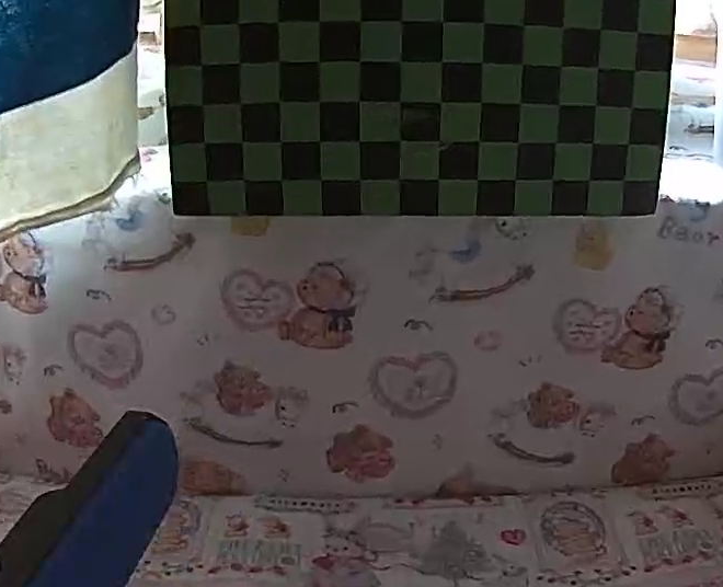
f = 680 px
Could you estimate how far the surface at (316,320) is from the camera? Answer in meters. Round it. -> Roughly 0.27 m.
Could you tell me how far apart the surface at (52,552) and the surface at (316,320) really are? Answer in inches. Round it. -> Roughly 8 in.
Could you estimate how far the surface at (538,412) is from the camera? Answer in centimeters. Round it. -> Roughly 28 cm.
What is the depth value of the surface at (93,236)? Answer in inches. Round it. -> Roughly 10 in.
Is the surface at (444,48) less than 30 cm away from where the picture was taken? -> Yes.
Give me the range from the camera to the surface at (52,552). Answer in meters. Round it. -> Roughly 0.08 m.
